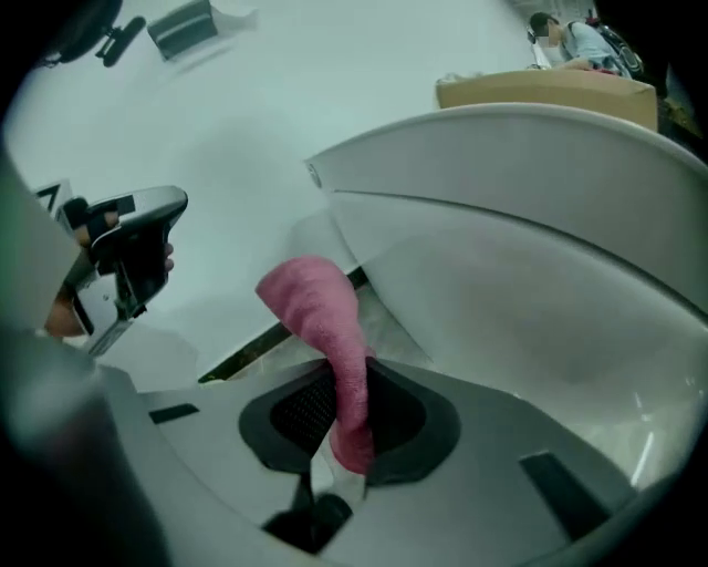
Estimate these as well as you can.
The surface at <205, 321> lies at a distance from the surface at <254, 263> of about 266 millimeters.
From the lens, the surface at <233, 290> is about 449 millimeters away.
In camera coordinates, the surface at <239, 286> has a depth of 453 millimeters.
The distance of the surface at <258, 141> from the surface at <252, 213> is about 196 millimeters.
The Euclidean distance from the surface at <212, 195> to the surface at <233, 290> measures 279 millimeters.
